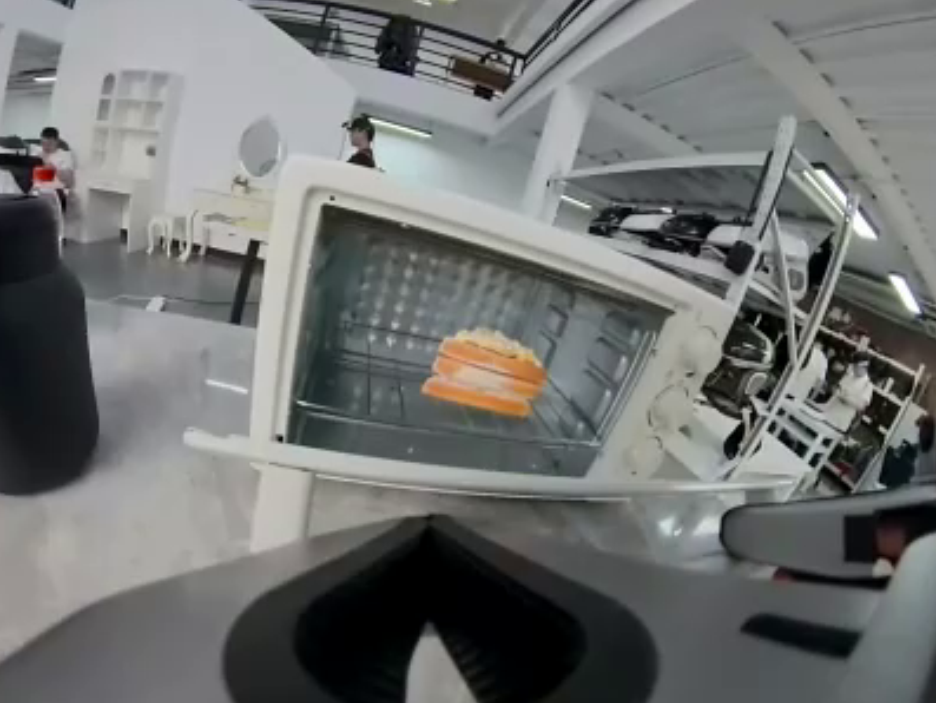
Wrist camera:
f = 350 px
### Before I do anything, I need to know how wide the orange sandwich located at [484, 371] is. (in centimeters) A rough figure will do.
8 centimeters

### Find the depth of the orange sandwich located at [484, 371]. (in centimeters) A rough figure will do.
33 centimeters

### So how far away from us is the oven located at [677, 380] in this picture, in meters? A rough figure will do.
0.30 meters

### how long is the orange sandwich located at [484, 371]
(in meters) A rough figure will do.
0.11 meters

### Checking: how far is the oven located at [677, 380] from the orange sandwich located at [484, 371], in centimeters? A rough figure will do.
19 centimeters

